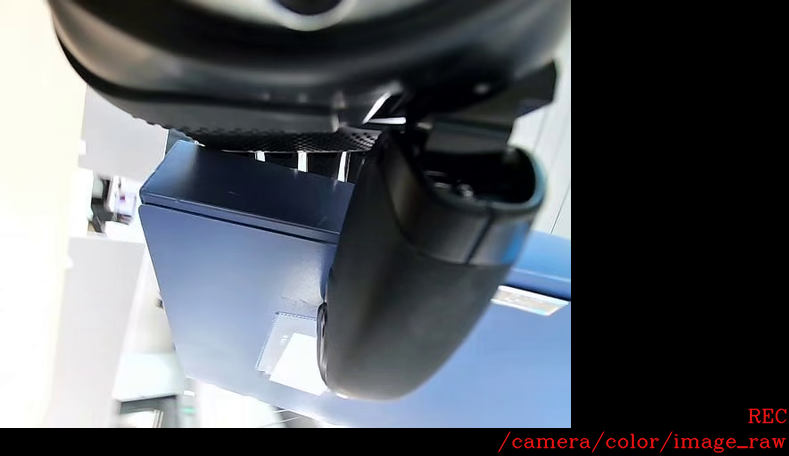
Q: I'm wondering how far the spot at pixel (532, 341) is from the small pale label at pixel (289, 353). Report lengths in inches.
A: Between the small pale label at pixel (289, 353) and the spot at pixel (532, 341), the distance is 5.1 inches.
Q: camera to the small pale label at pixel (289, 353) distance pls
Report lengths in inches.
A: In this image, the depth of the small pale label at pixel (289, 353) is roughly 4.7 inches.
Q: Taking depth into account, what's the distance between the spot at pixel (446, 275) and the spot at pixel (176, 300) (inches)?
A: Measured point to point, the spot at pixel (446, 275) and the spot at pixel (176, 300) are 4.0 inches apart.
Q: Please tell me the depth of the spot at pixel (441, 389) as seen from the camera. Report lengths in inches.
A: Measured from the camera, the spot at pixel (441, 389) is 5.3 inches away.
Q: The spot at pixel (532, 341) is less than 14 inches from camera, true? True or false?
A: True
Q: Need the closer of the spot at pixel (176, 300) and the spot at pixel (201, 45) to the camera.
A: Between the spot at pixel (176, 300) and the spot at pixel (201, 45), the one closer to the camera is the spot at pixel (201, 45).
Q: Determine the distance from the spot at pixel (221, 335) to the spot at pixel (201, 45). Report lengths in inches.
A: Straight-line distance, the spot at pixel (221, 335) to the spot at pixel (201, 45): 4.4 inches.
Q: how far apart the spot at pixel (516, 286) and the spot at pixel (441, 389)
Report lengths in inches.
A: The 3D distance between the spot at pixel (516, 286) and the spot at pixel (441, 389) comes to 2.7 inches.
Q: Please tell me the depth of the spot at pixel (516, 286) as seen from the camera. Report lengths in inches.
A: Along the camera's viewing axis, the spot at pixel (516, 286) is 4.0 inches out.
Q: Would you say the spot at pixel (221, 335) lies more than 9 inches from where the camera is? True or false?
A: False
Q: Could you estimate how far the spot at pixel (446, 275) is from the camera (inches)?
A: From where the picture was taken, the spot at pixel (446, 275) is about 1.8 inches away.
